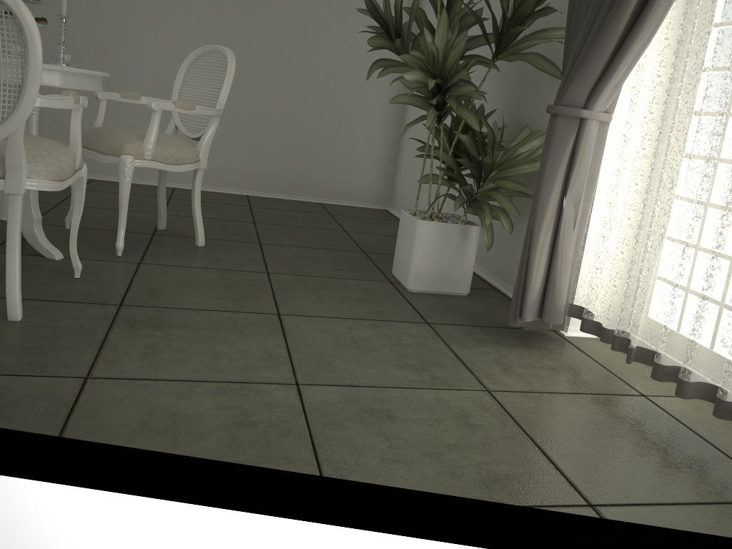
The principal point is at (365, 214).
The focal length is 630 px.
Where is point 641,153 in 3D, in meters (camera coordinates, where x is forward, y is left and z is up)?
(2.27, -0.99, 0.22)

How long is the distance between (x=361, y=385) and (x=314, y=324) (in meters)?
0.52

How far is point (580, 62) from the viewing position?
2.27 meters

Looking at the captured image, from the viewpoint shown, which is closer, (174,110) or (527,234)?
(527,234)

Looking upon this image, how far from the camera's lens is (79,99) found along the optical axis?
2202 millimetres

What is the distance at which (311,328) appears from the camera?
7.74 ft

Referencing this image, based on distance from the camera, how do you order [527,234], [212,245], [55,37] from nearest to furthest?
[527,234] → [212,245] → [55,37]

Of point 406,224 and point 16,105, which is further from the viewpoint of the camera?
point 406,224

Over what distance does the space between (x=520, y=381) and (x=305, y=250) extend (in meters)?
1.73

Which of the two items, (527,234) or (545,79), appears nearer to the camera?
(527,234)

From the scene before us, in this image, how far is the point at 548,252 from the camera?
7.96 ft

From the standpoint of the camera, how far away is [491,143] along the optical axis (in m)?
2.91

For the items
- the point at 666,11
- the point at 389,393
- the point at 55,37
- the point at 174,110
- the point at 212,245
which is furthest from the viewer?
the point at 55,37

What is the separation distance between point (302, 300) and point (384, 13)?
1344 mm

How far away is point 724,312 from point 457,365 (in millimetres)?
850

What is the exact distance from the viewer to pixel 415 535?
4.68 feet

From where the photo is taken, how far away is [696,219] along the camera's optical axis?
1951mm

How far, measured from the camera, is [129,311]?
2.27m

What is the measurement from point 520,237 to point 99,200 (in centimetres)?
273

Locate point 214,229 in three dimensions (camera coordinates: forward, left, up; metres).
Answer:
(3.82, 0.91, -0.09)

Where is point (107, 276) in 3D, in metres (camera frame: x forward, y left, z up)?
(2.63, 1.08, -0.26)

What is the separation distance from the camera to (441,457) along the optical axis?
62.4 inches

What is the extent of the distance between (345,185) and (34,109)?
10.1 ft
